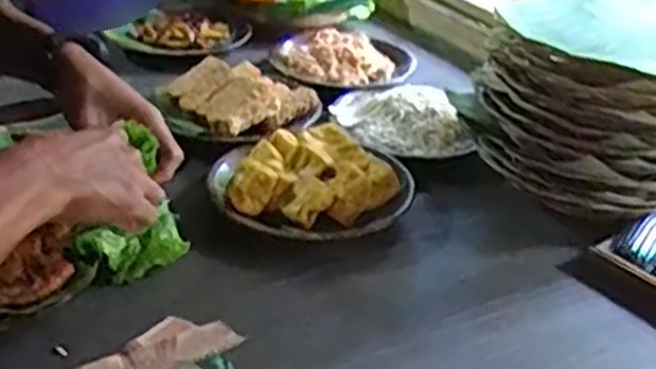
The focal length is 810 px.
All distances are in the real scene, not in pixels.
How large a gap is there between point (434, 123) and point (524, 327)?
302 millimetres

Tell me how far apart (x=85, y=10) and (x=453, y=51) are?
55.3 cm

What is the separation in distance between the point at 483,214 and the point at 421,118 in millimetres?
148

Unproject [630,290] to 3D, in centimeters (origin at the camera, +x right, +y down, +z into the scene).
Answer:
(25.5, 8.9, 67.1)

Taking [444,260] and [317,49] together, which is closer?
[444,260]

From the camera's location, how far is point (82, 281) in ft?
1.99

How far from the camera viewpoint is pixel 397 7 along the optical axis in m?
1.25

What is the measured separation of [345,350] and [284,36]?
0.60 metres

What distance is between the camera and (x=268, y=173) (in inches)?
28.62

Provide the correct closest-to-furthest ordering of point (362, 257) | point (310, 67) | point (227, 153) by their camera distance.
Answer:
1. point (362, 257)
2. point (227, 153)
3. point (310, 67)

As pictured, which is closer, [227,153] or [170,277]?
[170,277]

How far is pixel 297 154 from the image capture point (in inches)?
30.09

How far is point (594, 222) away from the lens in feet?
2.52

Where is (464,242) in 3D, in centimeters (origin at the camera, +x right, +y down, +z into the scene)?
(12.5, 5.3, 73.2)

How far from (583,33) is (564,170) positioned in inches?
6.46

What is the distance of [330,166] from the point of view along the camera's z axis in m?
0.74

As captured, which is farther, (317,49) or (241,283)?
(317,49)

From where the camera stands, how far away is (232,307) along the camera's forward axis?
0.64 m

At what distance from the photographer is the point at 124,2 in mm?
708

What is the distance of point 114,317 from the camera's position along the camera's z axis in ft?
1.99

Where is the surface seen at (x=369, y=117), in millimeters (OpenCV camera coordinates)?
(46, -73, 877)

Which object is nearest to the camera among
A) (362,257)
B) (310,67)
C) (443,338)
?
(443,338)

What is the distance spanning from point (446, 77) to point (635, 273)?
441 millimetres
